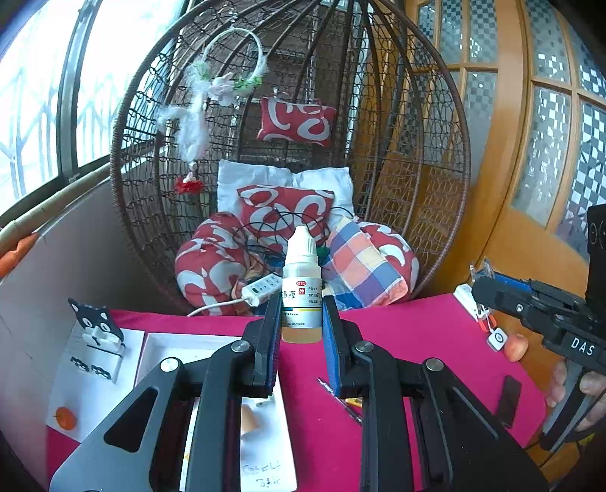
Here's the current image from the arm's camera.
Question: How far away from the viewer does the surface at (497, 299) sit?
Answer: Its depth is about 10.9 centimeters.

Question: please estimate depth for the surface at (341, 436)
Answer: I'd estimate 30.2 centimeters.

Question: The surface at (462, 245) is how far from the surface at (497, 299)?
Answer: Around 72.7 centimeters.

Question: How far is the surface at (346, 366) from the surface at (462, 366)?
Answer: Looks like 59.9 centimeters.

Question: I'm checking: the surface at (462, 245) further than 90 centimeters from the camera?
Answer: no

